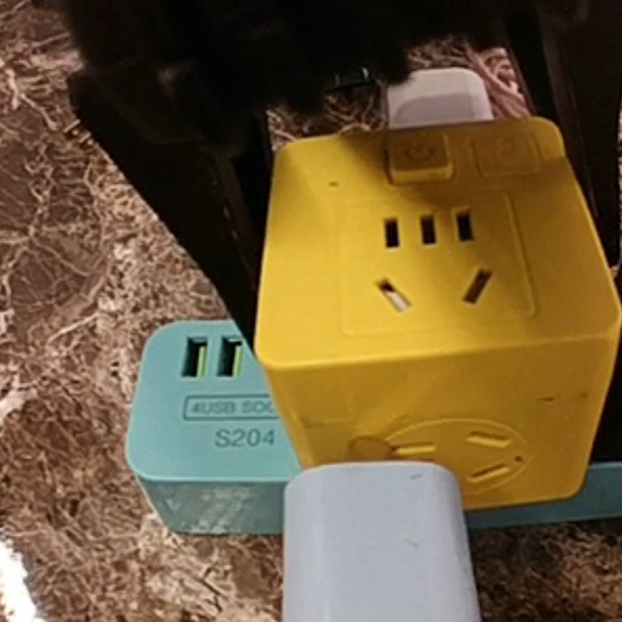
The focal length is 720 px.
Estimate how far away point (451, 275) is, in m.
0.117
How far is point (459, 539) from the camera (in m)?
0.095
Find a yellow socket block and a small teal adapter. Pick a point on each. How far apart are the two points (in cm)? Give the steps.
Yellow socket block: pixel (442, 313), depth ≈ 11.2 cm
Small teal adapter: pixel (214, 463), depth ≈ 16.0 cm
Difference in the image plane ≈ 6.0 cm
Depth difference = 16.0 - 11.2 = 4.8 cm
Straight-line distance = √(difference in the image plane² + depth difference²) = √(6.0² + 4.8²) = 7.7 cm
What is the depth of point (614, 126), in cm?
12.3
